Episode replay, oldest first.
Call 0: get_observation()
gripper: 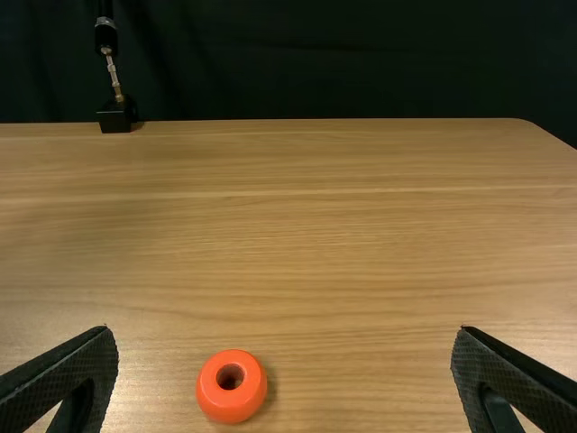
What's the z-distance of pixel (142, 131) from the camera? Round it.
56 cm
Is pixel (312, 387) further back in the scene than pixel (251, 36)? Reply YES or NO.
NO
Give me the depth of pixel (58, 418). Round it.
8 cm
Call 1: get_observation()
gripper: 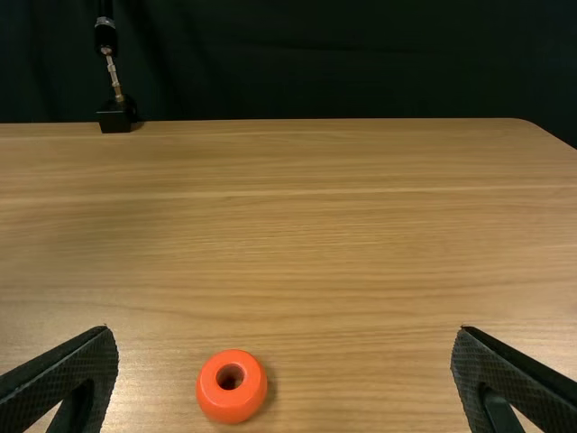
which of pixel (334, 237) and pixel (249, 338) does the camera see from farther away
pixel (334, 237)
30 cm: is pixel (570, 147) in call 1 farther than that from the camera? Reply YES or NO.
YES
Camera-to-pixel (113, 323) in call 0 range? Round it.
27 cm
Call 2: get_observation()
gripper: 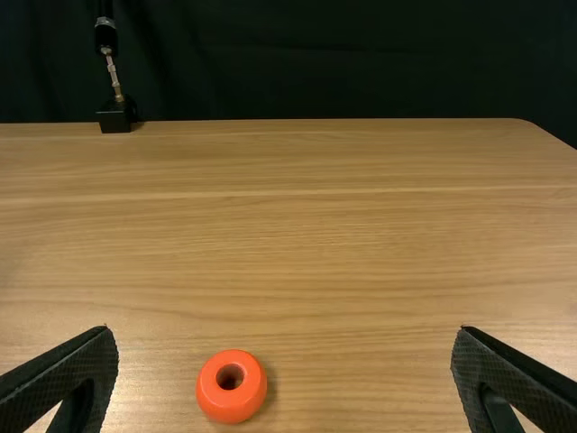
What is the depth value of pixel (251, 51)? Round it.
64 cm
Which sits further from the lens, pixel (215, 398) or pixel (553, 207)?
pixel (553, 207)
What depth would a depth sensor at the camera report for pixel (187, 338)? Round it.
26 cm
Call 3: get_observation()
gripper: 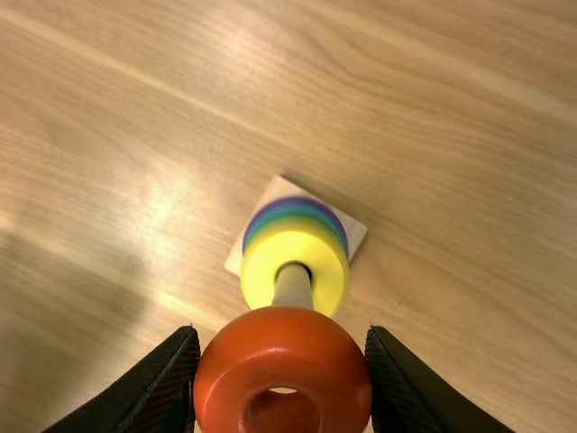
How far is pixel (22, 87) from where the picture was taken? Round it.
29 cm
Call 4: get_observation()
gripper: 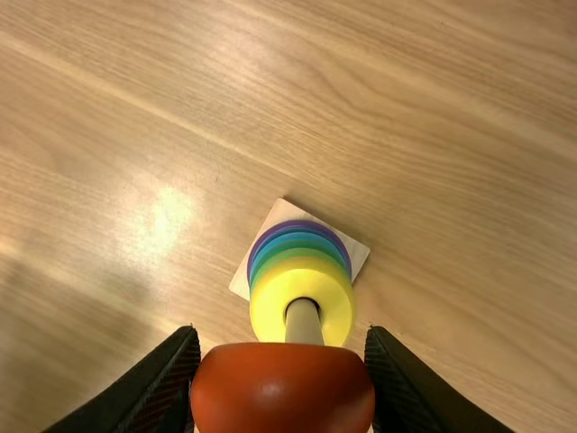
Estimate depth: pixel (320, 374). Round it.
8 cm
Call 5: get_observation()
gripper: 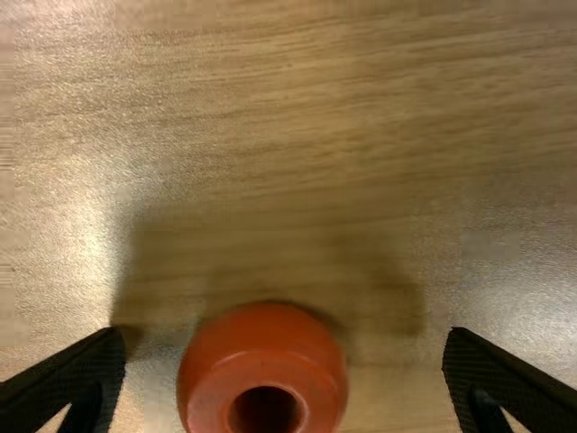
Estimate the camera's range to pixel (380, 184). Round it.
9 cm
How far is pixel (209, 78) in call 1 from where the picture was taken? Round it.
67 cm
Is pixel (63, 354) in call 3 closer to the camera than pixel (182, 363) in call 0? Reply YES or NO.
NO
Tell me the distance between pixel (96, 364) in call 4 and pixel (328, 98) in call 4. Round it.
30 cm
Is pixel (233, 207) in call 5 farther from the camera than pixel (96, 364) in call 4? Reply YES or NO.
NO
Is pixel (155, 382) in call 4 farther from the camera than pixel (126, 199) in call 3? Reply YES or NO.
NO
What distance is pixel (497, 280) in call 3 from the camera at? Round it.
29 cm
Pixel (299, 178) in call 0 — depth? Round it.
44 cm
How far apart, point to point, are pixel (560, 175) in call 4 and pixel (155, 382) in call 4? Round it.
34 cm
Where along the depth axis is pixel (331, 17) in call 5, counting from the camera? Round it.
8 cm
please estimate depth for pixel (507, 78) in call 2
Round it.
65 cm
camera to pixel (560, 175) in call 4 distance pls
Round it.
28 cm
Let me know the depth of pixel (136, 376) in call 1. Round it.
23 cm
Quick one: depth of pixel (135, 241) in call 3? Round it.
30 cm
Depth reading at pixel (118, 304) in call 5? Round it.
9 cm
